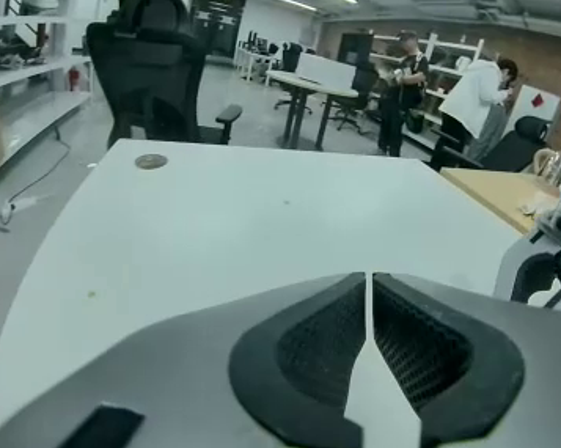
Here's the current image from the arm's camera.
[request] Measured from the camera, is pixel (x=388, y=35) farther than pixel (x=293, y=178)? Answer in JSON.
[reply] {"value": true}
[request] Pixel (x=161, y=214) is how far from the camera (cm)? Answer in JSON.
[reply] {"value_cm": 32.5}
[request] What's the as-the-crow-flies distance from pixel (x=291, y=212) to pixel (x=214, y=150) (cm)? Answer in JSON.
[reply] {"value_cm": 23.7}
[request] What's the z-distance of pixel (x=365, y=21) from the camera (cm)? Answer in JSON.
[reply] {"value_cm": 407.9}
